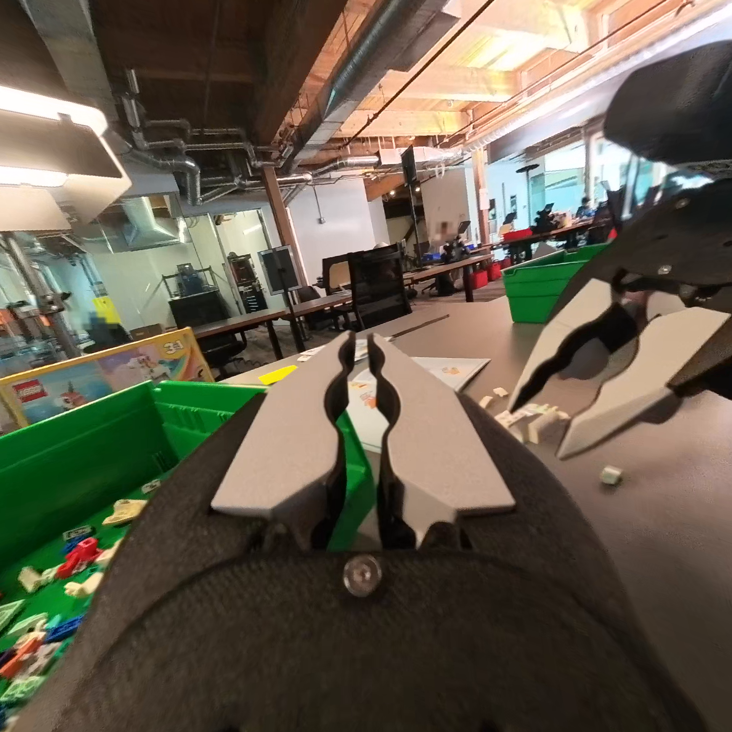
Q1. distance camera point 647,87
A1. About 12.0cm.

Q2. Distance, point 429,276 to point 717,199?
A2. Around 302.1cm.

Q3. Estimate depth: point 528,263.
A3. 61.5cm, roughly.

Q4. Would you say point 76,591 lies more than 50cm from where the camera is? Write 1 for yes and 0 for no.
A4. 0

